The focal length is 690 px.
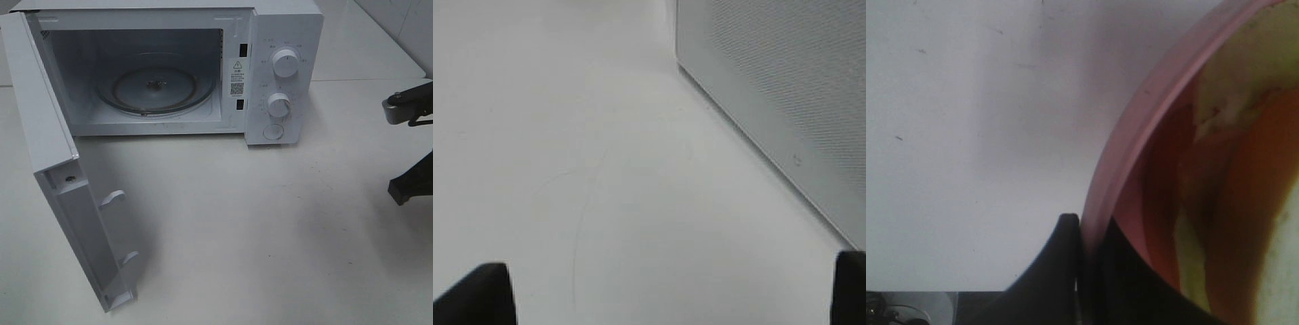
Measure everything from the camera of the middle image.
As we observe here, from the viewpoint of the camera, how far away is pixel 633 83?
1.685 feet

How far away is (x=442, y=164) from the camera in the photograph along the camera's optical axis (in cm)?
45.7

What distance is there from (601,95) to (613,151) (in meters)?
0.058

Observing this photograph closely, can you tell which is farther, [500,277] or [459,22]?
[459,22]

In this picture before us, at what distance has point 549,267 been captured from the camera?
396 millimetres

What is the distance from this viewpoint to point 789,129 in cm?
40.4

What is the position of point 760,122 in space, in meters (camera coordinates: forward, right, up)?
(0.434, 0.070, 0.026)

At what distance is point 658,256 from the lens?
40.1 cm

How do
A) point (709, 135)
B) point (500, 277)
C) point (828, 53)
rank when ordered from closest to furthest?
point (500, 277) < point (828, 53) < point (709, 135)

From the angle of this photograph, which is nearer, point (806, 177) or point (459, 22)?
point (806, 177)

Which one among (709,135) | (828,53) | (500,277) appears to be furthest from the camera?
(709,135)

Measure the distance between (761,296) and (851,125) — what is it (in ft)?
0.352

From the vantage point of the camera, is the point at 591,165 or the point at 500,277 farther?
the point at 591,165

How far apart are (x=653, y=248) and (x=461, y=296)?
299 mm

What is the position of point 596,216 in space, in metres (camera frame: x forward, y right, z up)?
(0.424, -0.033, -0.033)

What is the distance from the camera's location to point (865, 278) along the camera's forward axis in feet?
0.362

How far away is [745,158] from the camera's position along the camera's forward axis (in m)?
0.457

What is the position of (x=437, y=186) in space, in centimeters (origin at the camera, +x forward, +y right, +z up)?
(44.2, -13.3, -1.6)

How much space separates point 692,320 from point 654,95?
19.2cm

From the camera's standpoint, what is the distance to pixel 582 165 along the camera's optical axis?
45.5 cm

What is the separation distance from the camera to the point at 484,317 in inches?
4.20

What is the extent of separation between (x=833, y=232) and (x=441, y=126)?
0.889 ft

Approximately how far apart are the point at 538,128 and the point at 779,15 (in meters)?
0.192
